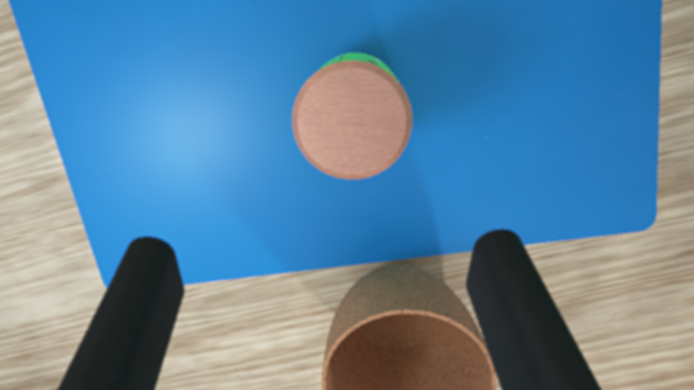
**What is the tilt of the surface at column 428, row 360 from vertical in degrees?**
19°

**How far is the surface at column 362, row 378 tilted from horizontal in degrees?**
79°

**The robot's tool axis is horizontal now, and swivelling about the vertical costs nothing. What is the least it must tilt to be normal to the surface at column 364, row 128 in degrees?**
90°

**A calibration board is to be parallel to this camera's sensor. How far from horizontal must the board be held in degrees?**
20°

